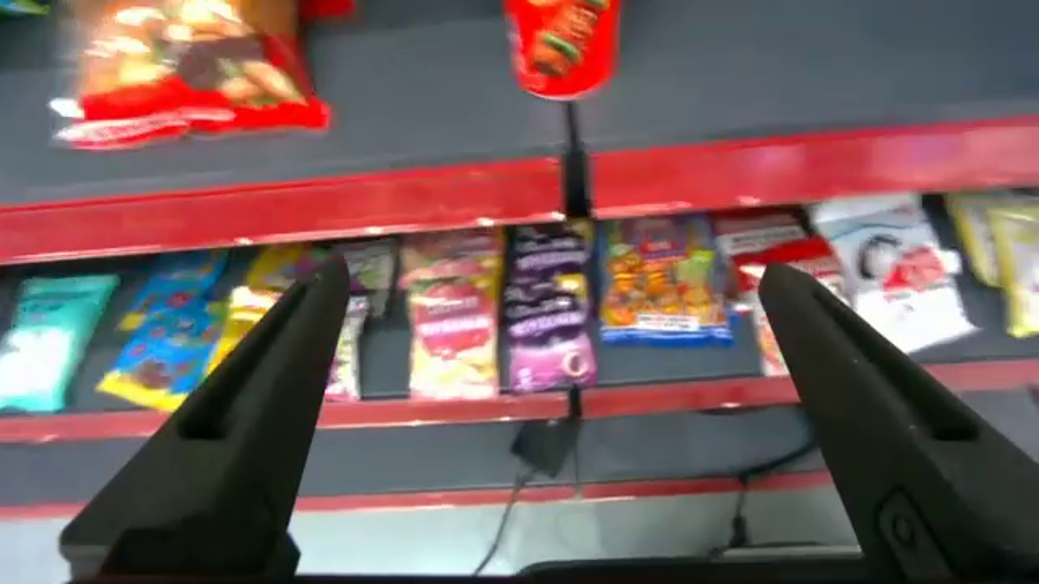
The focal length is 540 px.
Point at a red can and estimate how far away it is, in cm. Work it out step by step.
Location: (564, 30)
Endpoints: (513, 49), (616, 49)
Size in the image = 616 - 513 = 103 px
Real size ≈ 6.1 cm
Depth = focal length × real size / size in the image = 540 × 6.1 / 103 = 32.0 cm
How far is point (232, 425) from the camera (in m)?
0.08
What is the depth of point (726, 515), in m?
1.01
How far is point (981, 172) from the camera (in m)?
0.31
